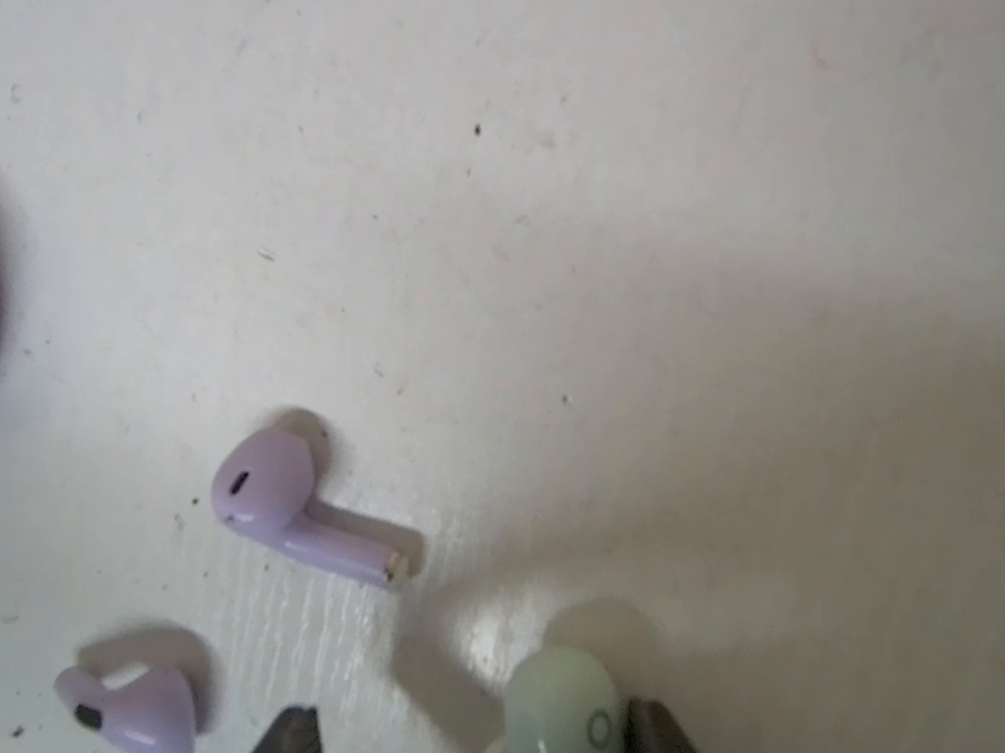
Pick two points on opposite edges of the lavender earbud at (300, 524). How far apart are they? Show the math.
Real span ~ 2.5 cm
Edge pixels: (235, 448), (345, 576)
Span in pixels = sqrt((345 - 235)**2 + (576 - 448)**2) = 169 px
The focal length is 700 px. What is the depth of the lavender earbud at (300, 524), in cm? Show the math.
Distance = focal length * real span / span in pixels = 700 * 2.5 / 169 = 10.4 cm
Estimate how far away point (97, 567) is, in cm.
12.9
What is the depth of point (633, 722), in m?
0.090
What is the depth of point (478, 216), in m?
0.101
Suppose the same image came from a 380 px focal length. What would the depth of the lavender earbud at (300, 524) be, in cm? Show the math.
Distance = focal length * real span / span in pixels = 380 * 2.5 / 169 = 5.6 cm
